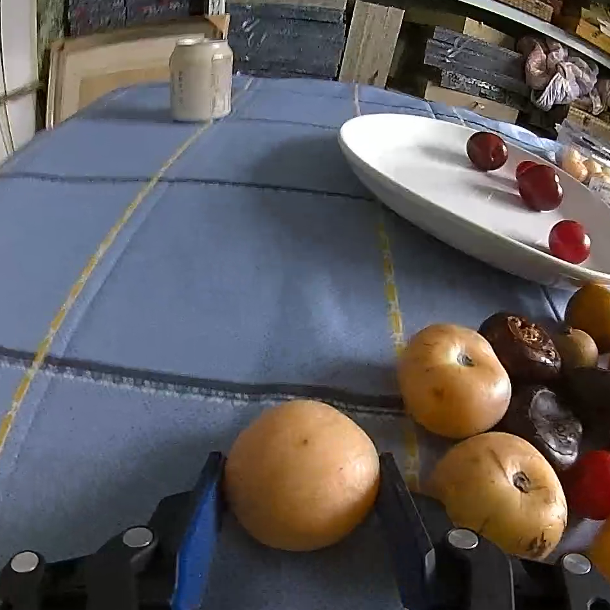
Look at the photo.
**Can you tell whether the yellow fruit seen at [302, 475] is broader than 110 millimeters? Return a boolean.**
false

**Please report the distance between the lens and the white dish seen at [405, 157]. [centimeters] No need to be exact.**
Roughly 30 centimeters from the viewpoint.

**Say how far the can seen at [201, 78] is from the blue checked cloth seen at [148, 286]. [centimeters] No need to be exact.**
My estimate is 27 centimeters.

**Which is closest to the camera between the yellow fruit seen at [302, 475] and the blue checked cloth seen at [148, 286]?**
Should be the yellow fruit.

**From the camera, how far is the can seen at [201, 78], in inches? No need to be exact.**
Approximately 12 inches.

